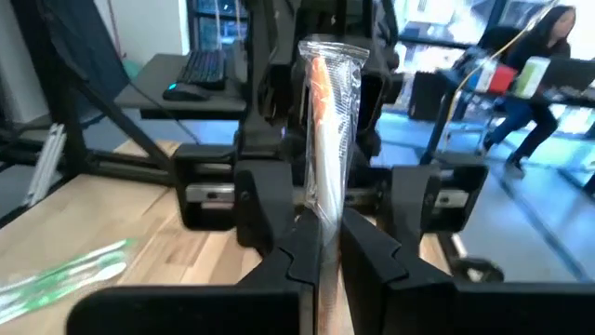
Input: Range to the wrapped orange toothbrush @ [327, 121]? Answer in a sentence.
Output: The wrapped orange toothbrush @ [327, 121] lies at roughly 10.0 cm from the camera.
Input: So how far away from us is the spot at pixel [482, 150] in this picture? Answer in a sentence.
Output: Measured from the camera, the spot at pixel [482, 150] is 329.1 cm away.
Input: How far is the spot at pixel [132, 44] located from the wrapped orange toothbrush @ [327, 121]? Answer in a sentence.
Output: A string stretched from the spot at pixel [132, 44] to the wrapped orange toothbrush @ [327, 121] would measure 405.7 cm.
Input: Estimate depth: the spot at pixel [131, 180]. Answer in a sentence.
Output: Relative to the camera, the spot at pixel [131, 180] sits at a depth of 61.6 cm.
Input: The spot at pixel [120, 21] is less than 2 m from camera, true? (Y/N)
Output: N
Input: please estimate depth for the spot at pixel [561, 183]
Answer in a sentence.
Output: From the viewpoint of this photo, the spot at pixel [561, 183] is 292.5 cm away.
